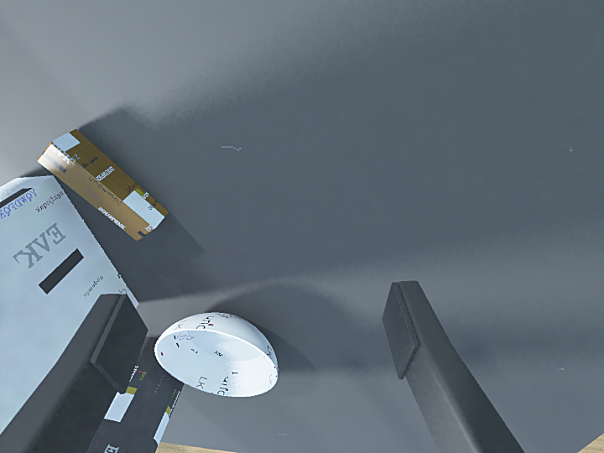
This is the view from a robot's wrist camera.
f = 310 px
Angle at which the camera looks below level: 52°
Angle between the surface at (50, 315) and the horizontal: 90°
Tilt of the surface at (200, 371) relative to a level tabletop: 60°
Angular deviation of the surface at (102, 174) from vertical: 0°
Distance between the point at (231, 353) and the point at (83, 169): 16.6 cm
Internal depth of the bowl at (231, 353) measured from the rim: 2.1 cm
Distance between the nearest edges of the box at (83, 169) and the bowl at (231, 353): 6.2 cm
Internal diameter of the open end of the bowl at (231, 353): 8.3 cm
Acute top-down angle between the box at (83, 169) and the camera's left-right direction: 53°
